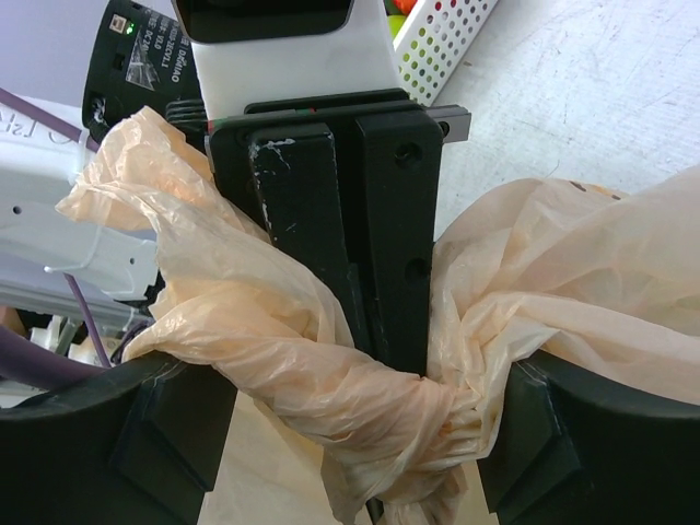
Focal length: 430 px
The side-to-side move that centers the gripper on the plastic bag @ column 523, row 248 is 54 millimeters right.
